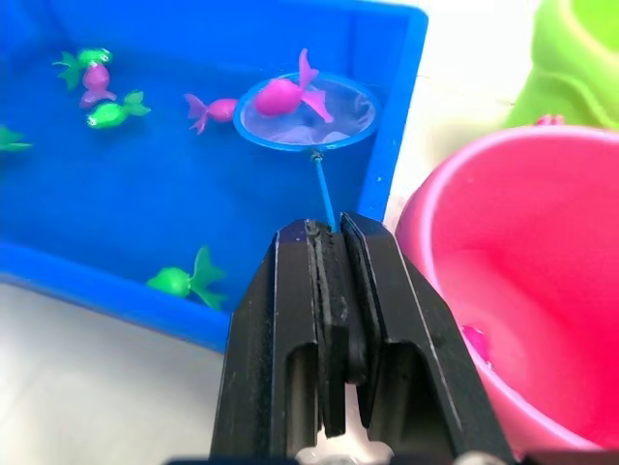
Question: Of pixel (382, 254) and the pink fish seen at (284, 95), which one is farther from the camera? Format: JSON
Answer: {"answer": "pink fish seen at (284, 95)"}

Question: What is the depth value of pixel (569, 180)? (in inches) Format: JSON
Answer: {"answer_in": 5.7}

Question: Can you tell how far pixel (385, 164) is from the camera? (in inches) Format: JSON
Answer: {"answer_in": 6.1}

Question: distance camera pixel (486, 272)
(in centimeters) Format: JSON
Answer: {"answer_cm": 18.9}

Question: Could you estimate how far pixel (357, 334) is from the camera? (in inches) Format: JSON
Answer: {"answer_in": 2.5}

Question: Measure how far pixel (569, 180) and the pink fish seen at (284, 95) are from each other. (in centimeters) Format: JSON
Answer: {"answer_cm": 13.7}

